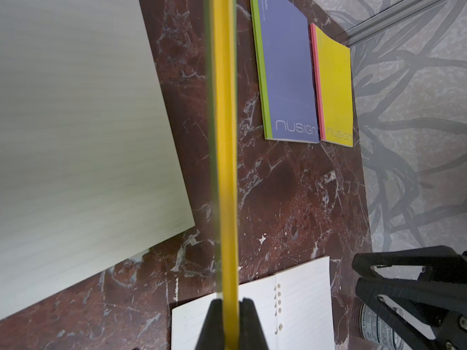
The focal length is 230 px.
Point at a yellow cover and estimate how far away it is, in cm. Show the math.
Location: (332, 59)
Edge pixels: (329, 38), (339, 143)
Span in pixels = sqrt((339 - 329)^2 + (143 - 38)^2) = 105 px
Physical span: about 20.7 cm
Distance = focal length * physical span / span in pixels = 230 * 20.7 / 105 = 45.3 cm
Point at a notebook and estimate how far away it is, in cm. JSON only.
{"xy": [290, 296], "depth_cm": 31.7}
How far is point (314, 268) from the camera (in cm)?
36.8
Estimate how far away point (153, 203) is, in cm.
19.7
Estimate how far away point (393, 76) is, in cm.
59.1
